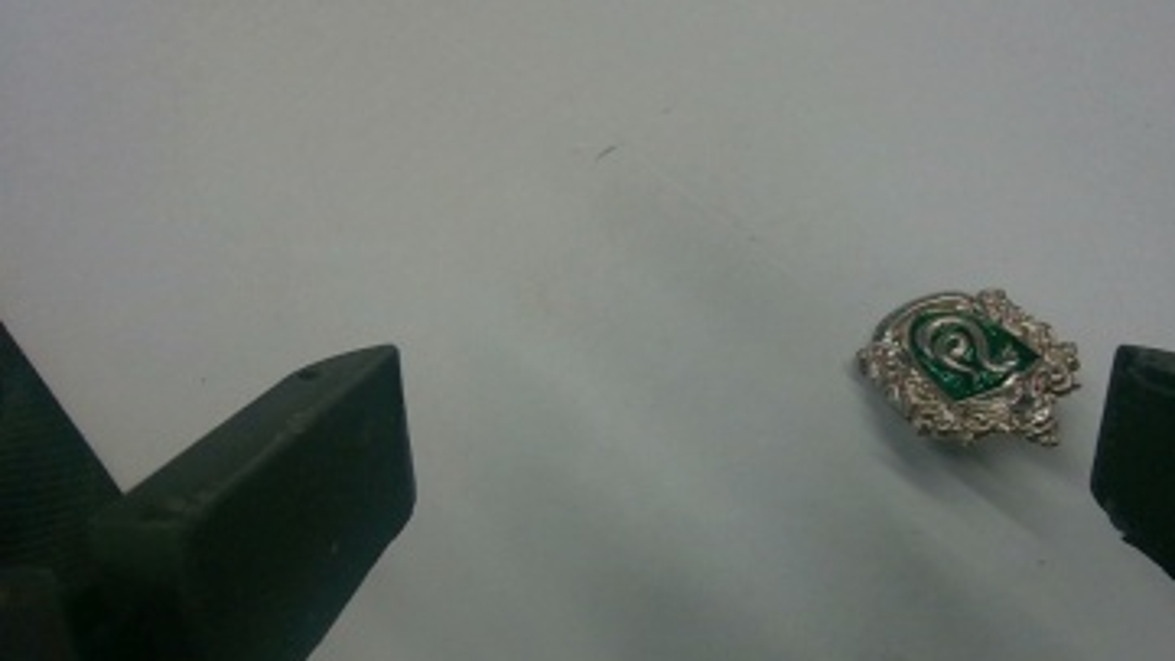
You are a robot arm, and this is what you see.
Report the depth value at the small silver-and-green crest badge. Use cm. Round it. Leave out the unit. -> 13
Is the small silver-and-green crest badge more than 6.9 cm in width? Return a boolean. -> false
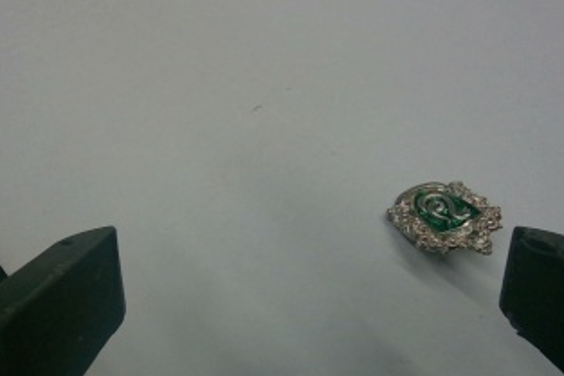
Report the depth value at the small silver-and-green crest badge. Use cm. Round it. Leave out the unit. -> 14
